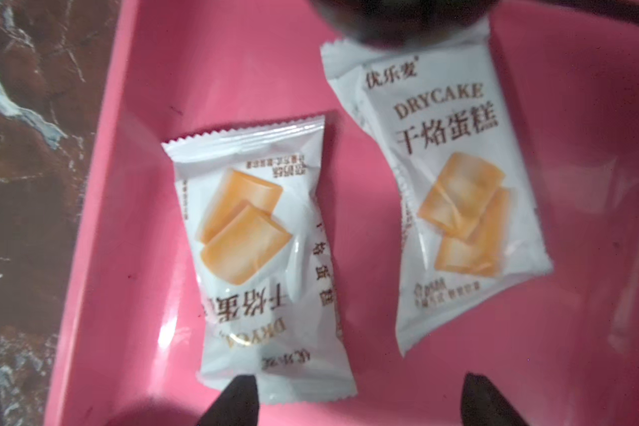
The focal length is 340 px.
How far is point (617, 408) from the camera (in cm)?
10.6
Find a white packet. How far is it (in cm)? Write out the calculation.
Location: (247, 175)
Endpoints: (196, 277), (330, 257)
Span in the image = sqrt((330 - 196)^2 + (277 - 257)^2) = 135 px
Real span: about 4.4 cm
Distance = focal length * real span / span in the image = 340 * 4.4 / 135 = 11.1 cm
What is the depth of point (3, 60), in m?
0.159
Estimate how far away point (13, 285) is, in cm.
15.2
